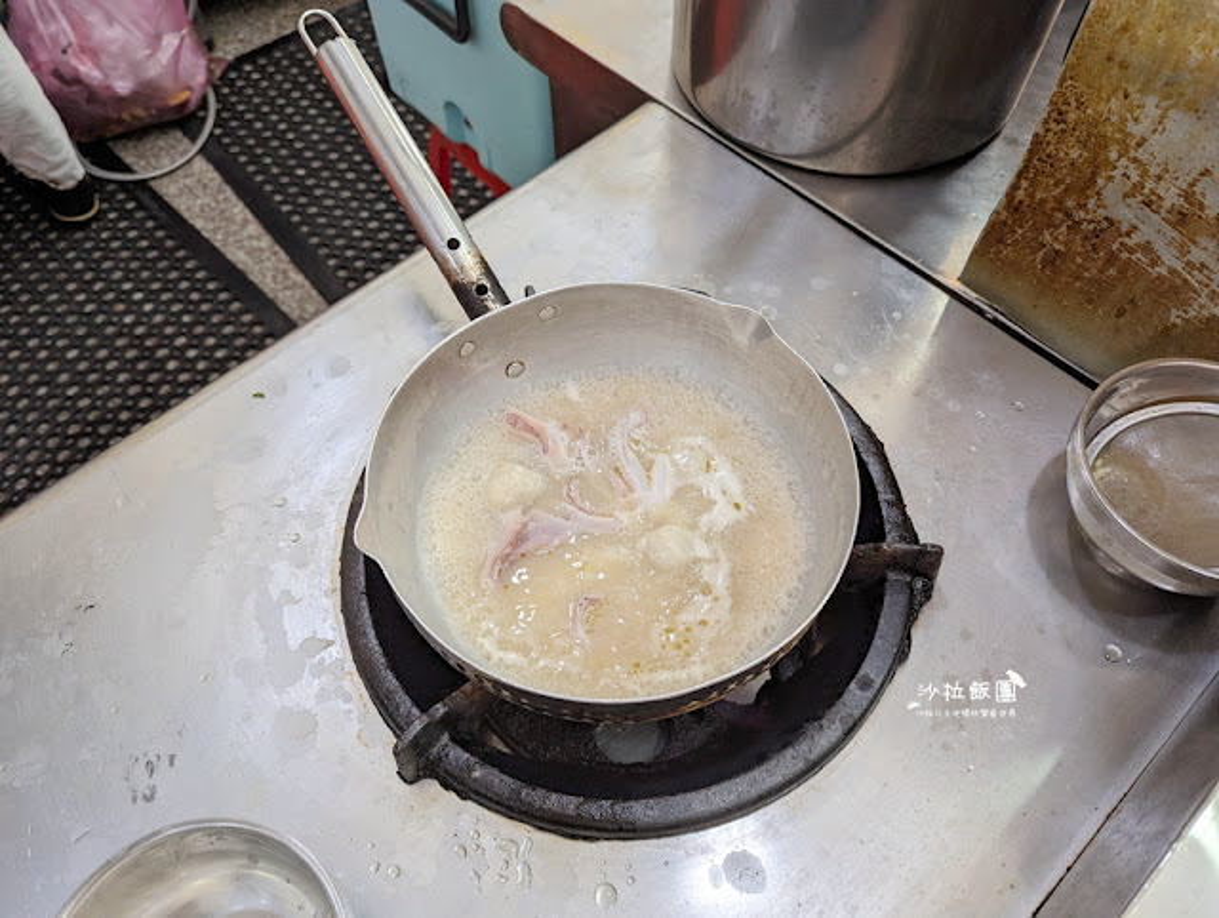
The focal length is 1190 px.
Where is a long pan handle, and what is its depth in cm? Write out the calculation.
Position in the image: (404, 170)
Edges: (309, 10), (488, 311)
Span in the image = √((488 − 309)² + (311 − 10)²) = 350 px
Actual span ≈ 15.9 cm
Distance from the camera = focal length × actual span / span in the image = 1190 × 15.9 / 350 = 54.1 cm
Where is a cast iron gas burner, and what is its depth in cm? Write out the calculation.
Position in the image: (673, 747)
Edges: (399, 753), (907, 644)
Span in the image = √((907 − 399)² + (753 − 644)²) = 520 px
Actual span ≈ 21.1 cm
Distance from the camera = focal length × actual span / span in the image = 1190 × 21.1 / 520 = 48.3 cm
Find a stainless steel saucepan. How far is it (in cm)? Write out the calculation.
Position in the image: (568, 353)
Edges: (299, 27), (808, 621)
Span in the image = √((808 − 299)² + (621 − 27)²) = 782 px
Actual span ≈ 35.4 cm
Distance from the camera = focal length × actual span / span in the image = 1190 × 35.4 / 782 = 53.9 cm
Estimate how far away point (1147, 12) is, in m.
0.47
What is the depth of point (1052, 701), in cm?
48.3
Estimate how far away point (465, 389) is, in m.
0.55
